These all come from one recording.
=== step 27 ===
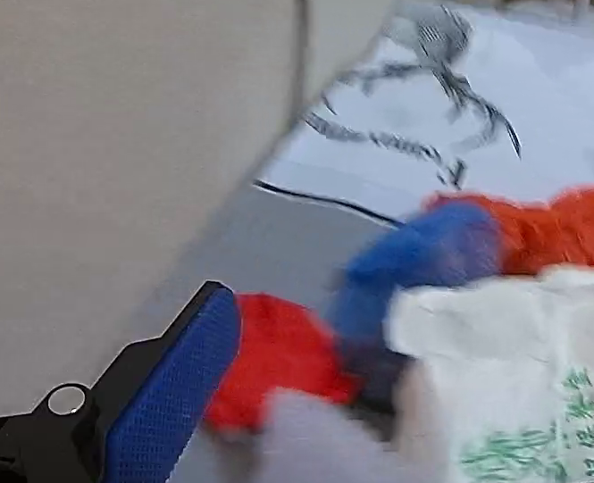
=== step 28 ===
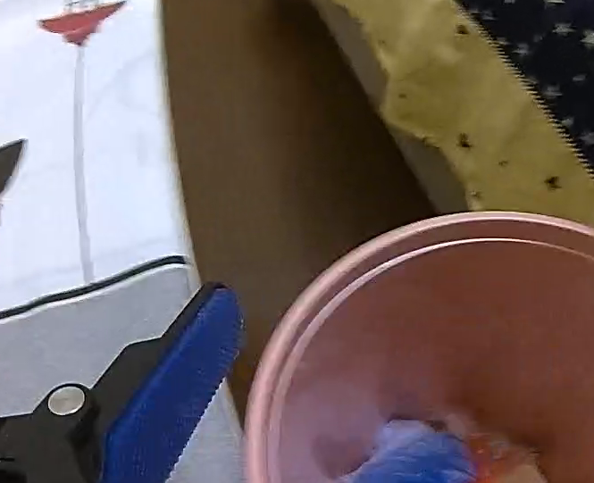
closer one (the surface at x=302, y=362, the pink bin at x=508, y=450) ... surface at x=302, y=362
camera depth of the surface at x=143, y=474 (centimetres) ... 8.3
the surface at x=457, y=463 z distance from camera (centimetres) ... 35.5
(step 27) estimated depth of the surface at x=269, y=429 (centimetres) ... 17.8
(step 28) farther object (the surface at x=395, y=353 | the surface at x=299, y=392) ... surface at x=395, y=353
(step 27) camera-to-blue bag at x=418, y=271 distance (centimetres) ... 24.3
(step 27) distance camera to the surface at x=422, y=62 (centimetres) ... 46.1
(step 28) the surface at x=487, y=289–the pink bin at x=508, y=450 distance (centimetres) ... 20.6
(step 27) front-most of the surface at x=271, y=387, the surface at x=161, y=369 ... surface at x=161, y=369
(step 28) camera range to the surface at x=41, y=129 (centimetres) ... 33.1
